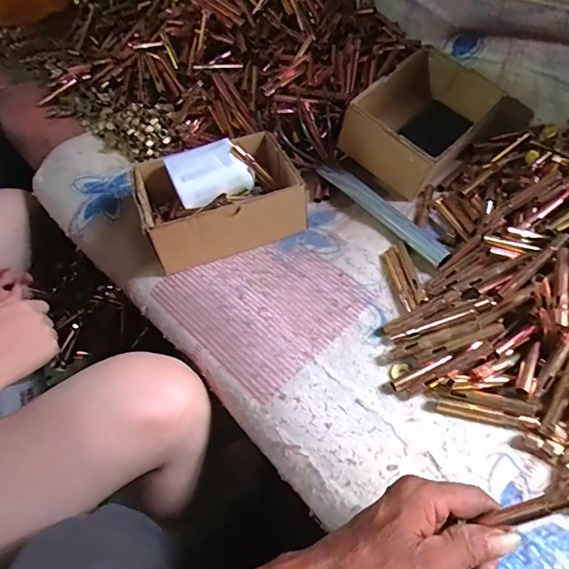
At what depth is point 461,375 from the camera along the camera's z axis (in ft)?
1.28

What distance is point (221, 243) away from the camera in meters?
0.52

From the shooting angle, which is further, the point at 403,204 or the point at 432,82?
the point at 432,82

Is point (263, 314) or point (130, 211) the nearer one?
point (263, 314)

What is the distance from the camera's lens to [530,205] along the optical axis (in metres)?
0.47

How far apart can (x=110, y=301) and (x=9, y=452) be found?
660mm

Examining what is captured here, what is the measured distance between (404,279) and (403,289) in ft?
0.04

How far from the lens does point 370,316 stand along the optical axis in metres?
0.47

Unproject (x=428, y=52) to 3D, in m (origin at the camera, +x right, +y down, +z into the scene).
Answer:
(0.198, -0.317, 0.596)

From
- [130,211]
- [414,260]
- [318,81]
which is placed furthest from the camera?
[318,81]

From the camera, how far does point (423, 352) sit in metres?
0.41

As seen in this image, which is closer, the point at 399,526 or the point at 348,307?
the point at 399,526

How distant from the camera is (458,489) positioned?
0.28m

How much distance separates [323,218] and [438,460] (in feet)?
1.03

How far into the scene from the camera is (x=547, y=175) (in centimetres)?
46.0

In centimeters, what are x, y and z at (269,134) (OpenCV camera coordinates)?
(-2.0, -19.8, 58.6)

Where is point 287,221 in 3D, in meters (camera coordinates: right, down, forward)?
(0.004, -0.076, 0.530)

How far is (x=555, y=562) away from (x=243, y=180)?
460mm

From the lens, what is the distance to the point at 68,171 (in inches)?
24.44

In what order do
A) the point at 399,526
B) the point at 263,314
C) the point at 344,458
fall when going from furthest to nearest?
the point at 263,314
the point at 344,458
the point at 399,526

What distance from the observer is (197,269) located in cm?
52.5

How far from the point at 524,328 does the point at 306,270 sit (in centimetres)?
23.1

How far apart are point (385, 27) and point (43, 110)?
584 mm
